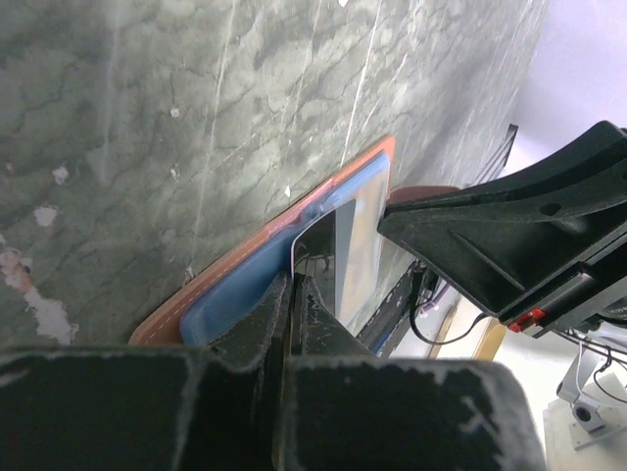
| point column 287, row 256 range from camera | 15.0 centimeters |
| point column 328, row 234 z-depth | 16.8 centimeters |
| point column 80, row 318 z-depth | 9.0 centimeters |
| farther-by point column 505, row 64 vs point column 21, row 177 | 30.8 centimeters |
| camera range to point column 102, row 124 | 7.8 centimeters |
